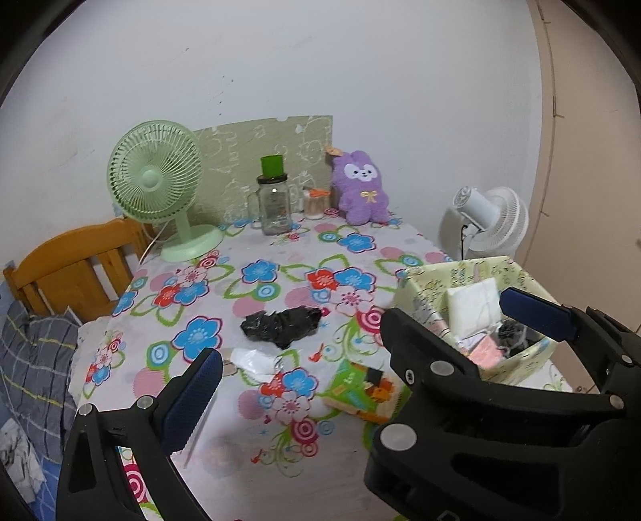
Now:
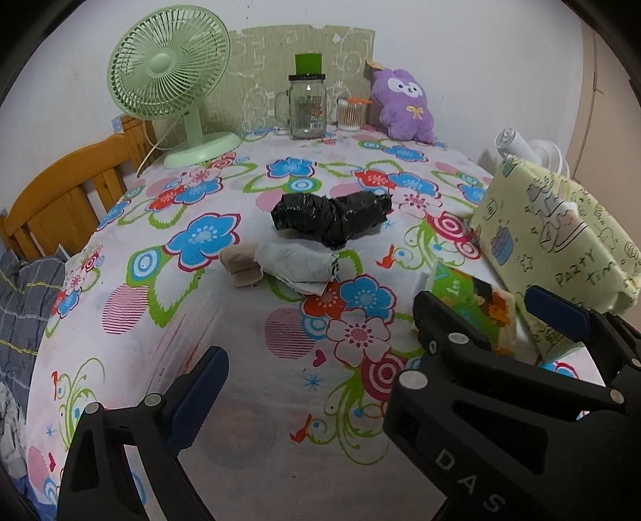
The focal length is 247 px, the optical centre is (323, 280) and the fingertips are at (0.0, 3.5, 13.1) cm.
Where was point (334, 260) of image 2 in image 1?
[277, 361]
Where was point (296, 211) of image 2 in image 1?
[253, 329]
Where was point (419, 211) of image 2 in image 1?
[351, 309]
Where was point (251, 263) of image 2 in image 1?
[229, 362]
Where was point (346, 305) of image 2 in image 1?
[286, 388]
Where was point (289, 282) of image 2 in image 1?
[252, 374]
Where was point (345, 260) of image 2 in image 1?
[288, 357]
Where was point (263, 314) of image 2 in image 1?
[237, 393]
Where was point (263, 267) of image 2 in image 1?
[236, 365]
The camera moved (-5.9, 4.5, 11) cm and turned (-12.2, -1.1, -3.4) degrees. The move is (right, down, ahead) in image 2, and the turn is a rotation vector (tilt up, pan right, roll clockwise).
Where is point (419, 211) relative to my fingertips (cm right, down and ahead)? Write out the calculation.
Same point in image 1: (351, 309)
Lens distortion: too large to triangulate
Depth ≈ 25.5 cm
Right of the camera ≈ 10.8 cm
Down from the camera ≈ -7.7 cm
From the fingertips = (right, down, depth) - fingertips = (10.8, -7.7, 25.5) - (0.0, 3.5, 13.1) = (10.8, -11.2, 12.4) cm
Would closing now pinch that exact spot? no
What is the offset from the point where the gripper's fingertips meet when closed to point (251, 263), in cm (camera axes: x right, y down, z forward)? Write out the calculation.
Same point in image 1: (229, 362)
Lens distortion: too large to triangulate
Depth ≈ 17.8 cm
Right of the camera = (x - centre x) · depth / focal length = (251 - 323) · 17.8 / 247 = -5.2 cm
Down from the camera = (y - centre y) · depth / focal length = (263 - 280) · 17.8 / 247 = -1.2 cm
From the fingertips = (right, down, depth) - fingertips = (-5.2, -1.2, 17.8) - (0.0, 3.5, 13.1) = (-5.2, -4.7, 4.7) cm
Would closing now pinch that exact spot? no
